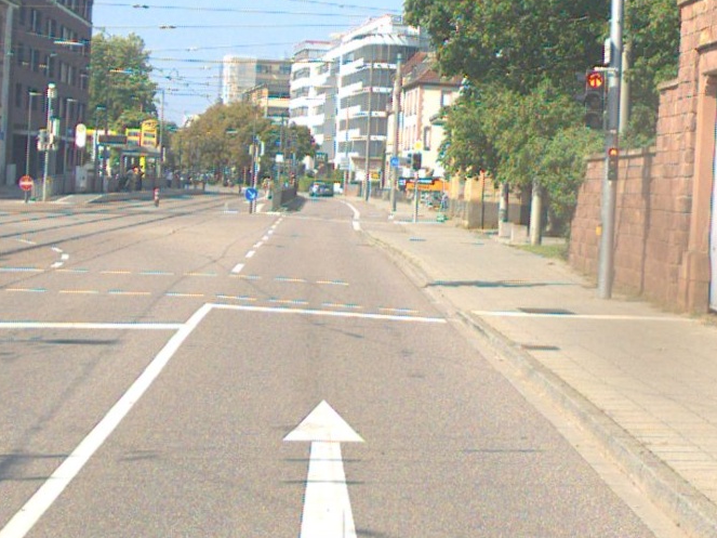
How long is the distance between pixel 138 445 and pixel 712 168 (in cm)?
1324

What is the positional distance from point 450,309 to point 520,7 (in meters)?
15.0

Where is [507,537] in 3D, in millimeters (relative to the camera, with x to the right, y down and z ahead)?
(660, 1127, 7732)

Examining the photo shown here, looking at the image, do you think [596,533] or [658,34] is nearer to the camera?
[596,533]

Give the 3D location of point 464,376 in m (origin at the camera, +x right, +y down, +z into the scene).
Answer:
(0.87, 0.84, 14.36)

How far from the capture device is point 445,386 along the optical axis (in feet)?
44.2

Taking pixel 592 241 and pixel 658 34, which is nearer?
pixel 592 241

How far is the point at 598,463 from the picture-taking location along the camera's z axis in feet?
32.2

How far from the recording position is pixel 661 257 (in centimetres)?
2421

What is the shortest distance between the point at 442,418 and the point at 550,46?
27.7 metres

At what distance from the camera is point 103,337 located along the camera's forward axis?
16373mm

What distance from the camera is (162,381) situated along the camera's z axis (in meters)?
13.3

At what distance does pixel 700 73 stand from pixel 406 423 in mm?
12068

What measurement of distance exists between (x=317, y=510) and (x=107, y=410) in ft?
11.6

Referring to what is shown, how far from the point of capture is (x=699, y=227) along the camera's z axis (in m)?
22.0

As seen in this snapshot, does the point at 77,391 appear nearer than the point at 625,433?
No

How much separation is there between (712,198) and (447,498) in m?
14.0

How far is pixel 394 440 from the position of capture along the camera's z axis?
34.7 feet

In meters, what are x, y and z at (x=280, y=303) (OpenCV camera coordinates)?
(-0.94, 0.40, 21.44)

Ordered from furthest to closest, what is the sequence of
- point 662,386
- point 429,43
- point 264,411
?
point 429,43 > point 662,386 > point 264,411

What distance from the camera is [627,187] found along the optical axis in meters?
27.3

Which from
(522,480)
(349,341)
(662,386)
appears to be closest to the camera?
(522,480)

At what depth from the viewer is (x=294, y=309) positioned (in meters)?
20.7
